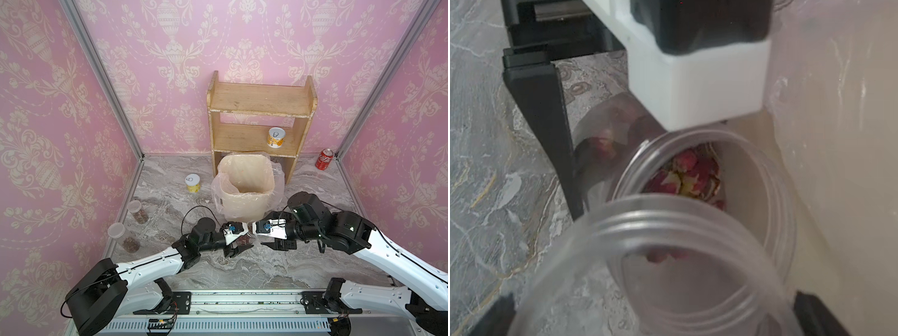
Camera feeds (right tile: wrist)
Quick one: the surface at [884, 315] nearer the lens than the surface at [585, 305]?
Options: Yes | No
Yes
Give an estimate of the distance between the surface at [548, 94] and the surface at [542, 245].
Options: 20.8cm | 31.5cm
20.8cm
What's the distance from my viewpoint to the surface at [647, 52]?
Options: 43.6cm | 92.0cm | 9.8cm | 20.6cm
9.8cm
